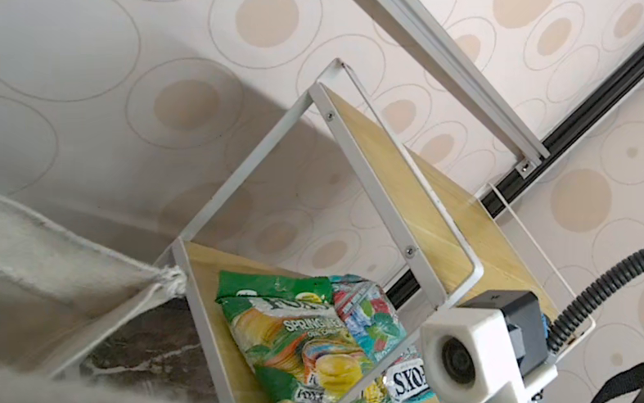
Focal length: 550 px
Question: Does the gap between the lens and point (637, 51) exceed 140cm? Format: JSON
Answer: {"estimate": false}

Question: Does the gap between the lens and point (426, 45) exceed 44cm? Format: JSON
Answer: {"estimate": true}

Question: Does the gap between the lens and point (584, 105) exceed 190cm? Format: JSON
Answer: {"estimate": false}

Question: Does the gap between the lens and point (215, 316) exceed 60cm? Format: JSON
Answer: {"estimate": false}

